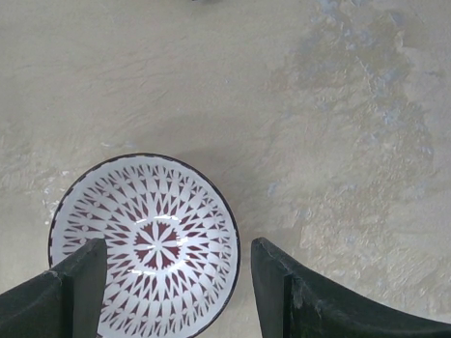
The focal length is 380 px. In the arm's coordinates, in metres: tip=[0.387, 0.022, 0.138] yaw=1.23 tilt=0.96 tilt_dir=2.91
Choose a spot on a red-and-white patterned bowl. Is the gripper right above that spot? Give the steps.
Red-and-white patterned bowl: at (165, 220)
Spot straight below the gripper: (203, 239)
Error right in the picture ≈ -0.028 m
Error up in the picture ≈ 0.012 m
Picture right, in the arm's axes = (cos(yaw), sin(yaw)) = (cos(1.23), sin(1.23)) = (0.334, 0.942)
Picture up, in the arm's axes = (-sin(yaw), cos(yaw)) = (-0.942, 0.334)
Move = error right × picture right + error up × picture up = -0.028 × (0.334, 0.942) + 0.012 × (-0.942, 0.334) = (-0.021, -0.022) m
New position = tip + move = (0.387, 0.022) + (-0.021, -0.022) = (0.366, 0.000) m
Length of the move = √((-0.021)² + (-0.022)²) = 0.030 m
Lined up (within 0.02 m)? 0.030 ≥ 0.02, so no
